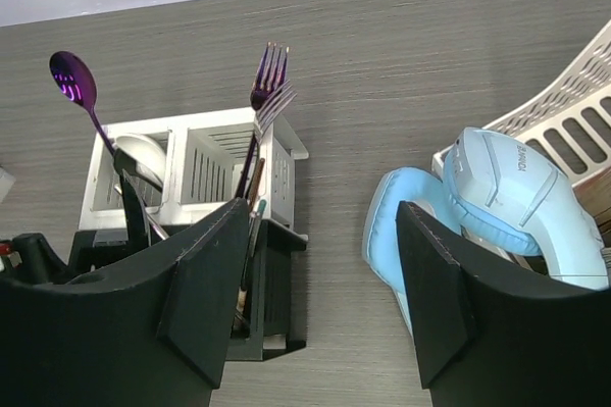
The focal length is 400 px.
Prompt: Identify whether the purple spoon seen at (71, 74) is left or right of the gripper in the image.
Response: left

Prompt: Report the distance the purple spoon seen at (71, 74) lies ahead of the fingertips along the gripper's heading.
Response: roughly 0.210 m

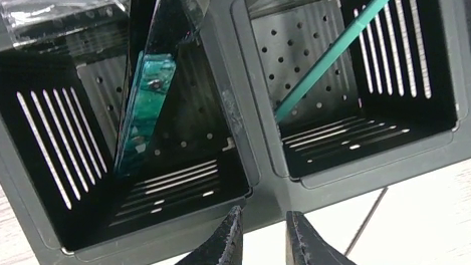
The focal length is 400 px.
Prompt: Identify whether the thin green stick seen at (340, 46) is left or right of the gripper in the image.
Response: right

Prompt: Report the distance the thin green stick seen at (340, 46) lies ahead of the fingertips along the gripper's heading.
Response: roughly 0.080 m

